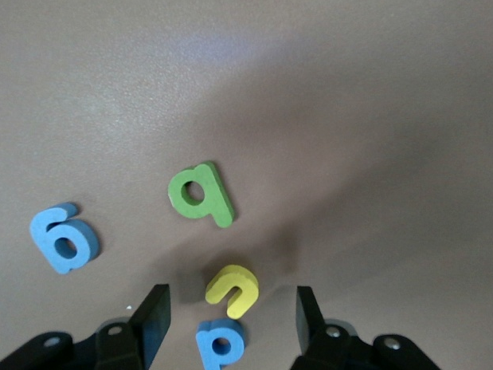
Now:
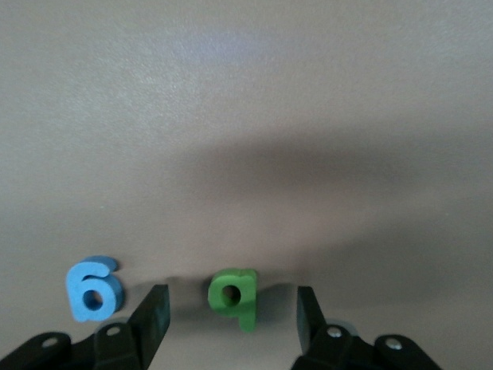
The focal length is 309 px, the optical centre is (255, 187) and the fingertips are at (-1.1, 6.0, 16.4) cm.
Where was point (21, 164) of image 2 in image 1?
out of view
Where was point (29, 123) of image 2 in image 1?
out of view
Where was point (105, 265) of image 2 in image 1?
[63, 209]
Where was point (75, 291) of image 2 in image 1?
[45, 245]
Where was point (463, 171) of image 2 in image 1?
out of view
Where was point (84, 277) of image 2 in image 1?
[47, 227]
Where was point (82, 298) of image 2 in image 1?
[55, 249]
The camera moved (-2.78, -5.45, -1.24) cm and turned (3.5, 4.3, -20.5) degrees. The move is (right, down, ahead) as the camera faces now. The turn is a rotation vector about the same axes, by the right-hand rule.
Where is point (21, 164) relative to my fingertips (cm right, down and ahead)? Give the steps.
Match in image 1: out of view, so can't triangulate
Depth ~ 15.0 cm
Right of the camera = (x - centre x) * depth / focal length = (21 - 255) * 15.0 / 309 = -11.4 cm
Down from the camera = (y - centre y) * depth / focal length = (164 - 187) * 15.0 / 309 = -1.1 cm
Offset = (right, down, depth) - fingertips = (-11.4, -1.1, 15.0) - (-1.1, 6.0, 16.4) = (-10.3, -7.1, -1.4) cm
Would closing now pinch that exact spot? no
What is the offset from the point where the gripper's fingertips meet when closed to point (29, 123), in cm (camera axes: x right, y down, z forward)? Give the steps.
Match in image 1: out of view, so can't triangulate
Depth ~ 14.7 cm
Right of the camera ~ -10.9 cm
Down from the camera ~ -3.1 cm
Offset = (right, down, depth) - fingertips = (-10.9, -3.1, 14.7) - (-1.1, 6.0, 16.4) = (-9.8, -9.1, -1.7) cm
Would closing now pinch that exact spot? no
